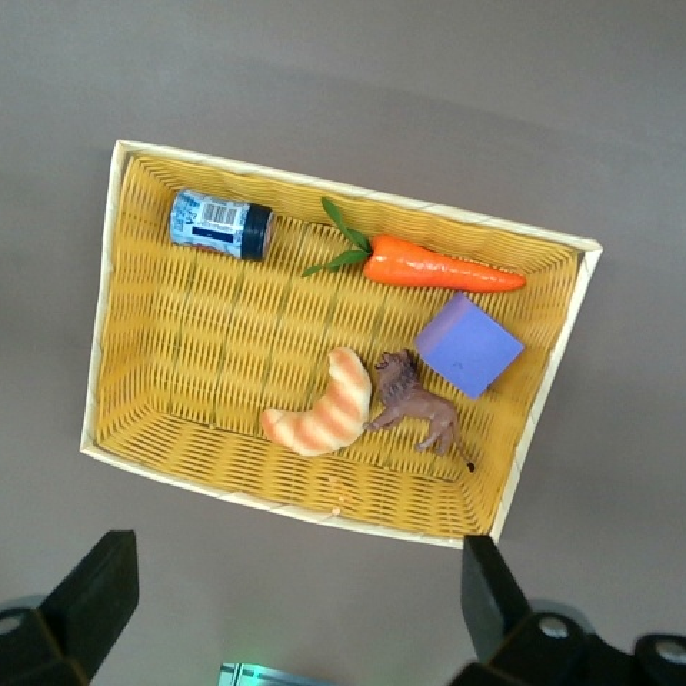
The yellow basket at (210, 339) right of the gripper? Answer yes or no.
=> No.
How much farther forward along the gripper's pointing direction is the yellow basket than the fingertips? Answer in cm.
=> Roughly 36.5 cm.
How should the TCP move vertically in its camera image, up or down, to point straight at the yellow basket?
=> Up.
